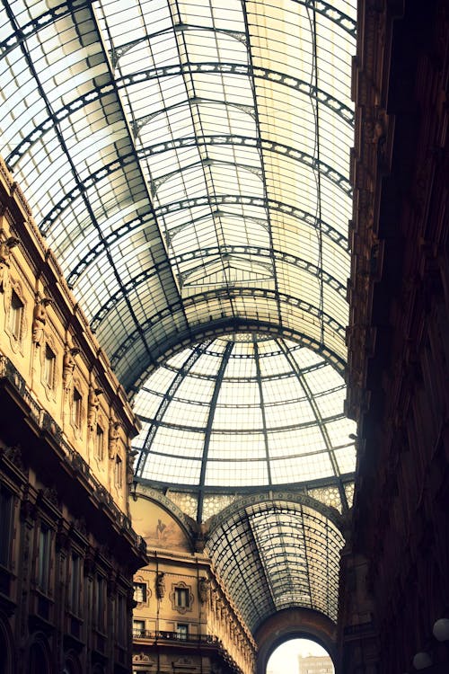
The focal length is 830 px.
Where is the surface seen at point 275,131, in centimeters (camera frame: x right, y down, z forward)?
(262, -1060, 4281)

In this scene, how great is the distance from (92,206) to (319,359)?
3701cm

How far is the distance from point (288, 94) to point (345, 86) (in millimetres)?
5538

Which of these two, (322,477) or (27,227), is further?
(322,477)

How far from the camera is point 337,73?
112 feet

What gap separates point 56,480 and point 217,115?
70.7 ft

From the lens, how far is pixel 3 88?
33.4m

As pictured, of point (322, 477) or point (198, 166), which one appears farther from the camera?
point (322, 477)

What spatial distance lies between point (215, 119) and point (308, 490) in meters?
40.8

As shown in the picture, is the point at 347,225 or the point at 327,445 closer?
the point at 347,225

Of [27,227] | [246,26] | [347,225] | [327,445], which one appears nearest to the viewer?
[27,227]

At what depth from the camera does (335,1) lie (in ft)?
100

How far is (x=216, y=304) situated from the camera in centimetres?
6359

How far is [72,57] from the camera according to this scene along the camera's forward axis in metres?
35.9

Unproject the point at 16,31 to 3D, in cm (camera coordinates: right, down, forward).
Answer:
(-813, -1192, 3241)

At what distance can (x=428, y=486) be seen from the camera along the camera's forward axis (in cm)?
2462

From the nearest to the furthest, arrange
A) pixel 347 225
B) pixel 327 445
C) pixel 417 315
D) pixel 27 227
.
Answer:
1. pixel 417 315
2. pixel 27 227
3. pixel 347 225
4. pixel 327 445

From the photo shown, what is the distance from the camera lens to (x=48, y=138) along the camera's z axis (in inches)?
1506

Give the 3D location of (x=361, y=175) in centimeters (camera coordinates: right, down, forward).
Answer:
(471, -555, 2852)

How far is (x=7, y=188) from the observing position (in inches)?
1128

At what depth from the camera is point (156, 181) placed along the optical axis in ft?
154

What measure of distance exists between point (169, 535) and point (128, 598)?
2548 centimetres

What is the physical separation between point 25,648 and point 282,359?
53.3 metres
